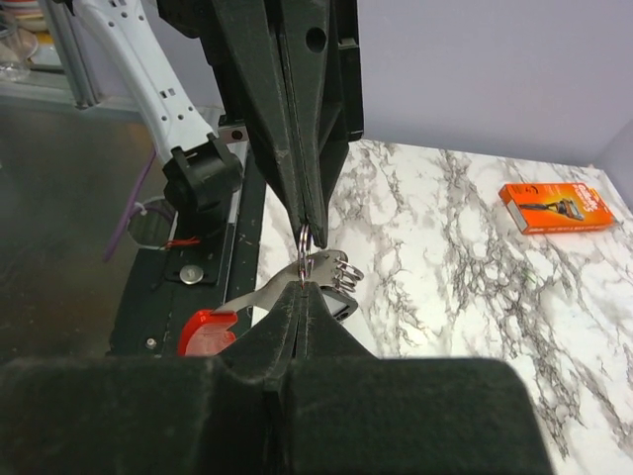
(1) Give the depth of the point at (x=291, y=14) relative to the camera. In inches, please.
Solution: Maybe 5.9 in.
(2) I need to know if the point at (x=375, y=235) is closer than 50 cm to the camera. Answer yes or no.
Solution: no
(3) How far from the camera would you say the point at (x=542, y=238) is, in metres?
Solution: About 0.667 m.
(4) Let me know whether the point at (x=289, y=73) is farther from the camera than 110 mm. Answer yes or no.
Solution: yes
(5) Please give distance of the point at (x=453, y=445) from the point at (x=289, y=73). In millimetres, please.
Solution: Just about 150 mm.
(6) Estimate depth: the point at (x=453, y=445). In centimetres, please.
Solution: Looks like 3.0 cm.
